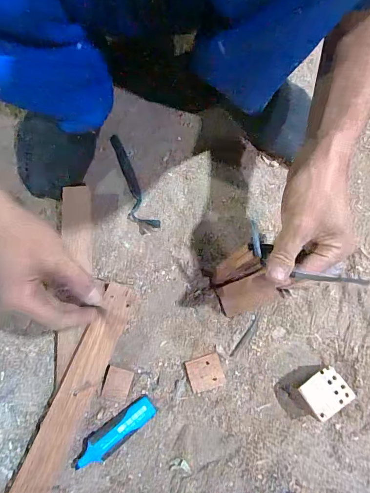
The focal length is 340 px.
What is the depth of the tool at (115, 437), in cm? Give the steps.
Edge pixels: (74, 467), (150, 400)
Physical span across the line of sight: about 10.9 cm
Apparent span = sqrt((150 - 74)^2 + (467 - 400)^2) = 101 px
Distance from the camera = focal length * physical span / apparent span = 340 * 10.9 / 101 = 36.7 cm
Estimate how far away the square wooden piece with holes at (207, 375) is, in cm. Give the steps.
Edge pixels: (187, 379), (222, 368)
Physical span across the line of sight: about 4.1 cm
Apparent span = sqrt((222 - 187)^2 + (379 - 368)^2) = 37 px
Distance from the camera = focal length * physical span / apparent span = 340 * 4.1 / 37 = 37.7 cm
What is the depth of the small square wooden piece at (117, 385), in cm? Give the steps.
Edge pixels: (121, 368), (112, 400)
Physical span across the line of sight: about 3.8 cm
Apparent span = sqrt((121 - 112)^2 + (400 - 368)^2) = 33 px
Distance from the camera = focal length * physical span / apparent span = 340 * 3.8 / 33 = 39.2 cm
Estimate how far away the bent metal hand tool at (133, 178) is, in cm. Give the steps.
Edge pixels: (110, 137), (155, 228)
Physical span across the line of sight: about 13.5 cm
Apparent span = sqrt((155 - 110)^2 + (228 - 137)^2) = 102 px
Distance from the camera = focal length * physical span / apparent span = 340 * 13.5 / 102 = 45.0 cm
